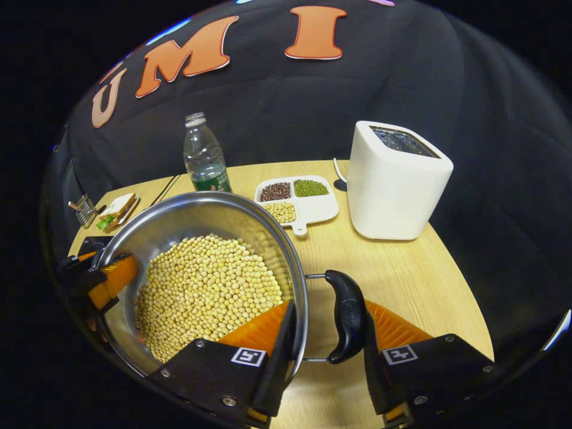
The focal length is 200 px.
Prompt: I'd like to know which is nearer the camera: the point at (356, 348) or the point at (283, 115).
Response: the point at (356, 348)

Prompt: I'd like to know which is nearer the camera: the point at (255, 119) or the point at (267, 337).
Response: the point at (267, 337)

Prompt: So how far away from us is the point at (320, 95) in this picture in cm?
Response: 47.7 cm

Prompt: Work out how far the point at (186, 114) is from the camera's viewpoint. Use cm.
Response: 50.6 cm

Prompt: If I drew a straight line from the point at (255, 119) to the point at (356, 348), how long would it be in cm?
Response: 64.2 cm

Prompt: Distance, the point at (186, 114) to the point at (267, 337) in cm?
Response: 69.7 cm

Prompt: I need to know: is the point at (301, 118) over 20 cm from the camera? (yes/no)
Response: yes

Prompt: Compute the norm of the vector from the point at (320, 95) to the point at (283, 115). Use cm.
Response: 13.0 cm

